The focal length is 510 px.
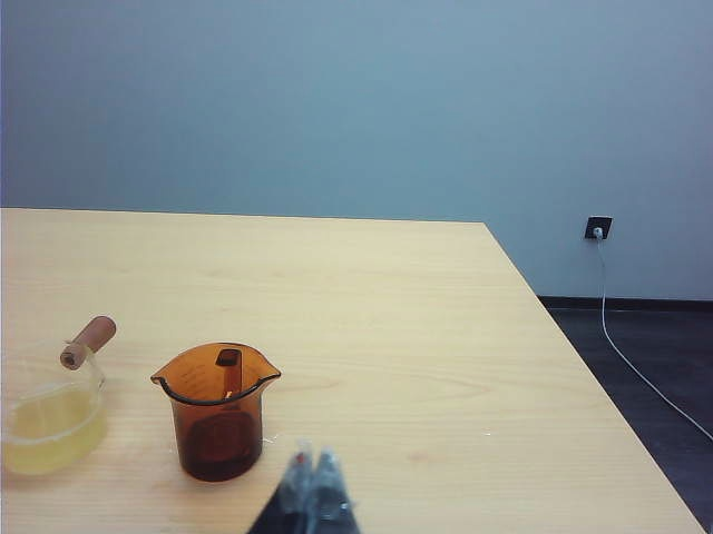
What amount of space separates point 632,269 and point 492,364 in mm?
1908

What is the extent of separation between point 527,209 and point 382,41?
806mm

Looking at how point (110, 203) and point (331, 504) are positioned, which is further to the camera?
point (110, 203)

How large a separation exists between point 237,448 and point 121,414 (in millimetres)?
105

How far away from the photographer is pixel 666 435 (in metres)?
1.46

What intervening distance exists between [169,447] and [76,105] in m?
1.64

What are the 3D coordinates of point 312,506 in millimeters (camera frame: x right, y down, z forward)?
(-28, 135, 285)

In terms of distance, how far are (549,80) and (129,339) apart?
1676mm

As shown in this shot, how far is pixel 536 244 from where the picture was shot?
77.74 inches

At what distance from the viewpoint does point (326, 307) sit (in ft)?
1.61

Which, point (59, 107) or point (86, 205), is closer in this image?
point (59, 107)

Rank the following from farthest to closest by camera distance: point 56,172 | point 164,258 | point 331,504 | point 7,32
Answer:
point 56,172, point 7,32, point 164,258, point 331,504

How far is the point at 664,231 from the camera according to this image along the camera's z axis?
198.9 centimetres

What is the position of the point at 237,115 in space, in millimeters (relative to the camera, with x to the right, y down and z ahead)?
(-408, -491, 1657)

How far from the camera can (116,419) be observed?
0.34 meters

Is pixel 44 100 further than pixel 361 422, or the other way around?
pixel 44 100

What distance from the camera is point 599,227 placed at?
6.448ft

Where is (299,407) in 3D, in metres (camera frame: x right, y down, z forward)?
(-0.045, 0.101, 0.359)

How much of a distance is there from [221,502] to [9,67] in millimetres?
1781

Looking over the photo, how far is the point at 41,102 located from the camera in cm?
160.5

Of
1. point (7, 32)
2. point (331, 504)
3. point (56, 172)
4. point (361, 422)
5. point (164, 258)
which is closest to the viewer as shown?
point (331, 504)

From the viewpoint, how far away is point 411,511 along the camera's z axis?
28.6cm

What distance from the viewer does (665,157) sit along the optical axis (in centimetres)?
186.1
